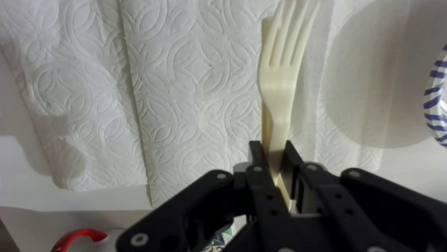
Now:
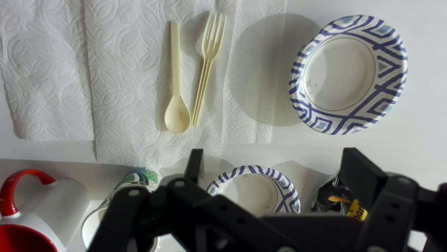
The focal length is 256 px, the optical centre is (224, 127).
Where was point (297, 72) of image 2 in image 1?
[442, 75]
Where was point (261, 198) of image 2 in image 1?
hidden
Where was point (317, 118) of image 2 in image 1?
out of view
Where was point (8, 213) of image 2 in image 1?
out of view
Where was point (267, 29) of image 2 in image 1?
[383, 15]
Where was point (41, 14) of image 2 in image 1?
[68, 35]
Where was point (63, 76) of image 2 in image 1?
[103, 111]
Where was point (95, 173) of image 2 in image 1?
hidden
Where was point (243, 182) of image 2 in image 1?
hidden
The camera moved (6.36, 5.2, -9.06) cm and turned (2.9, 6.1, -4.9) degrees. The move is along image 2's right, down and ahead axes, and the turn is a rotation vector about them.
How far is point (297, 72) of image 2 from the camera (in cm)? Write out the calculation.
Same point in image 1: (442, 75)
Lens distortion: small
With the camera's turn undone = (442, 75) rotated by (-2.9, -6.1, 4.9) degrees = (400, 108)
Parallax in x = 400 - 297 = 103 px
Pixels from centre = 400 - 224 = 176 px
Depth = (focal length * move right - pixels from centre * move ahead) / parallax = (256 * 6.36 - 176 * (-9.06)) / 103 = (1628.16 - (-1594.56)) / 103 = 3222.72 / 103 = 31.3 cm
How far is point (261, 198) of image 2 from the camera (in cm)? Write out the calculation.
Same point in image 1: hidden, so can't triangulate
Depth ~ 42.0 cm
